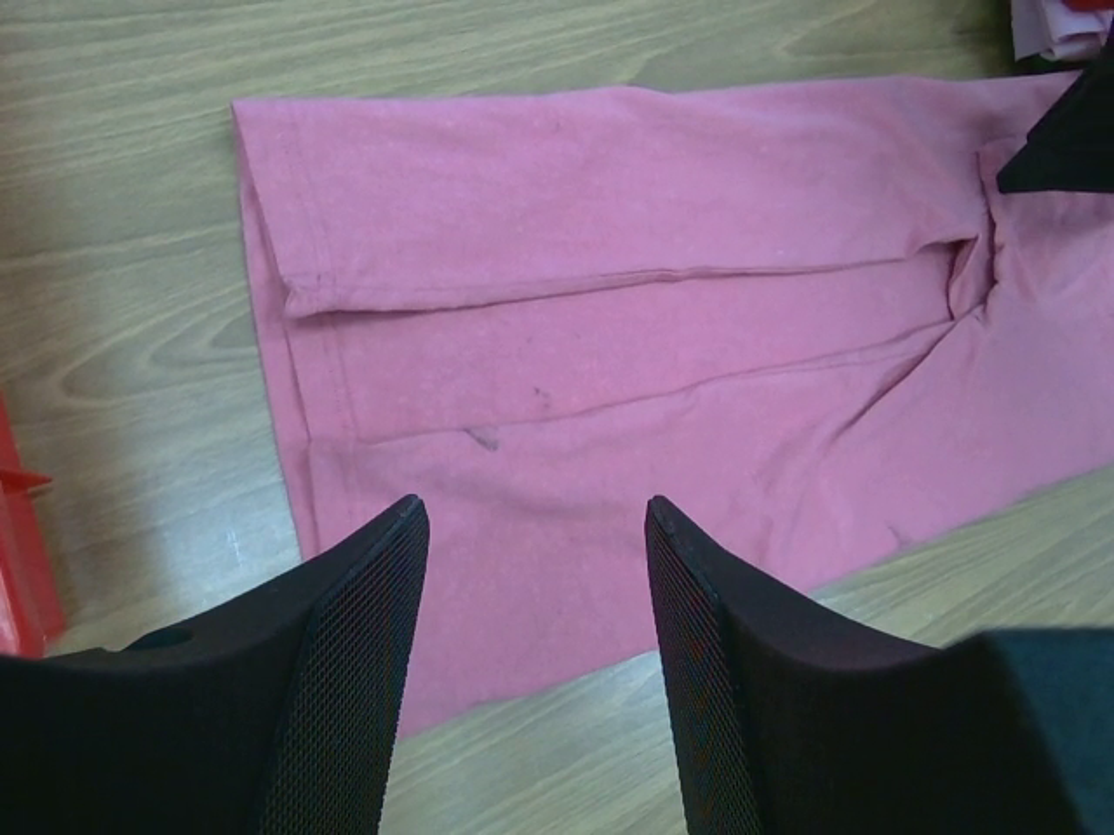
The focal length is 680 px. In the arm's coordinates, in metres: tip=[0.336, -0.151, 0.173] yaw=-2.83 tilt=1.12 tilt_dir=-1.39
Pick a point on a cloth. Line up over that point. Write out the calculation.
Cloth: at (763, 305)
Where the gripper would land: (455, 545)
Error right in the picture ≈ 0.156 m
Error up in the picture ≈ 0.126 m
Picture right, in the arm's axes = (cos(yaw), sin(yaw)) = (cos(-2.83), sin(-2.83)) = (-0.952, -0.307)
Picture up, in the arm's axes = (-sin(yaw), cos(yaw)) = (0.307, -0.952)
Move = error right × picture right + error up × picture up = 0.156 × (-0.952, -0.307) + 0.126 × (0.307, -0.952) = (-0.110, -0.168) m
Goal = tip + move = (0.336, -0.151) + (-0.110, -0.168) = (0.226, -0.319) m
Distance to move = √((-0.110)² + (-0.168)²) = 0.201 m
Lined up before moving (within 0.02 m)? 0.201 ≥ 0.02, so no
